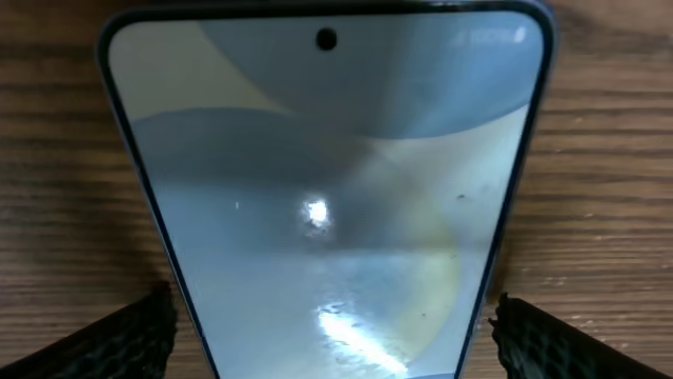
Q: In the end effector frame, what up/down move lines me up with the phone seen at (326, 121), in metres? Use signs: + is up.
A: +0.055
